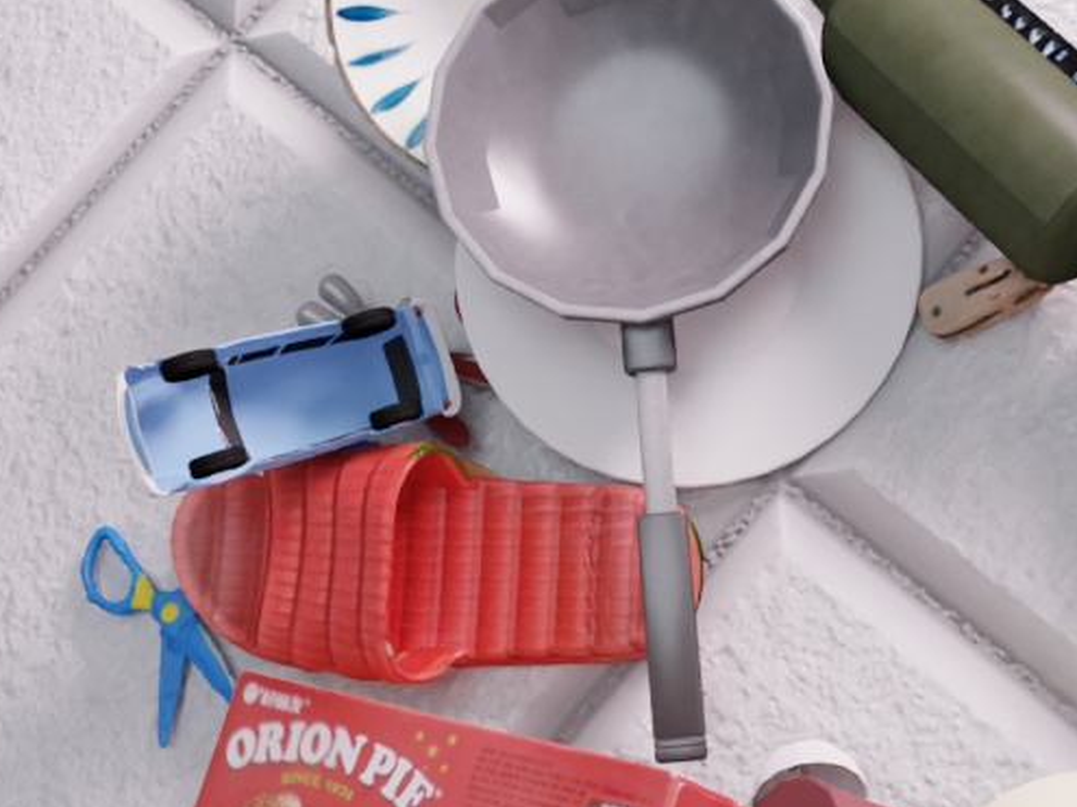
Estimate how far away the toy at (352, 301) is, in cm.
93.0
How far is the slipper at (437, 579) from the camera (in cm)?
86.4
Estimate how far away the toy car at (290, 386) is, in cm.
86.1
